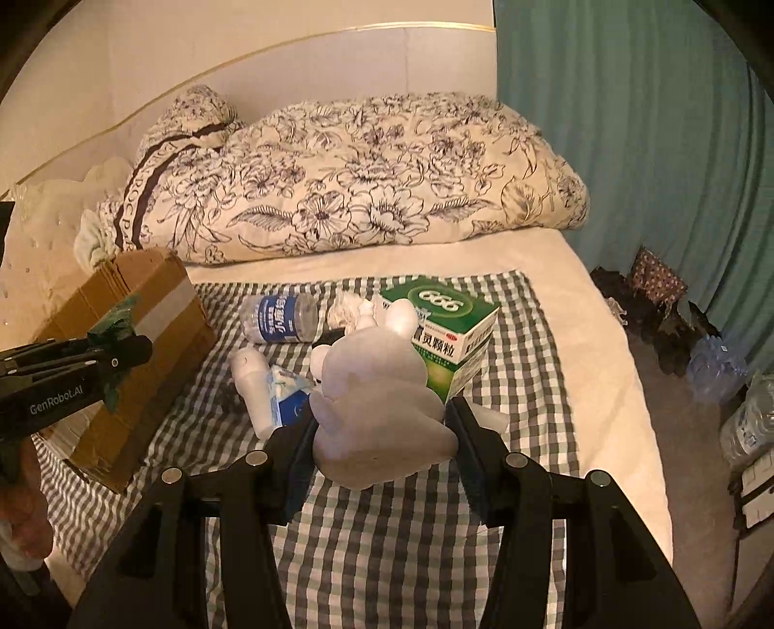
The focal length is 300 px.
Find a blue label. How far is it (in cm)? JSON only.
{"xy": [278, 320], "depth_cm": 34.0}
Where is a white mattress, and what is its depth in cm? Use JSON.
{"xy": [581, 310], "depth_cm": 35.9}
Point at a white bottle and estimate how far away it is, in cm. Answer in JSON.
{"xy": [254, 387], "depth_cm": 27.6}
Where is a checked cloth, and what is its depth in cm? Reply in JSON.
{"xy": [387, 532], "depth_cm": 20.0}
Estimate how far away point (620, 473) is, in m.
0.195
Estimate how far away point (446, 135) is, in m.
0.505
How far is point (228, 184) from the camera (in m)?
0.487
